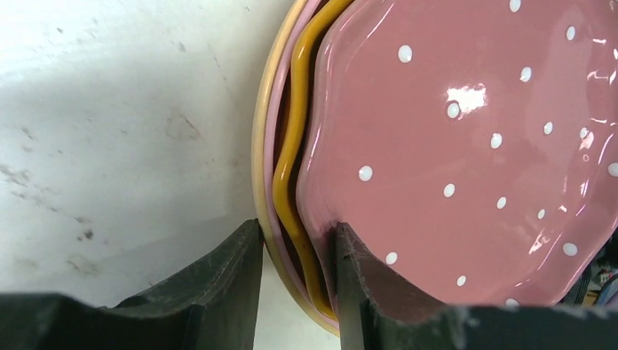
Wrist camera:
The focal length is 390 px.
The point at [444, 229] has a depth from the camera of 16.4 cm.
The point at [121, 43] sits 12.7 cm from the camera.
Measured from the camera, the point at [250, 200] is 16.5 cm away.
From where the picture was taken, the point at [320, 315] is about 14.5 cm away.
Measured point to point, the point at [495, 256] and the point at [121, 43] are 18.5 cm apart.
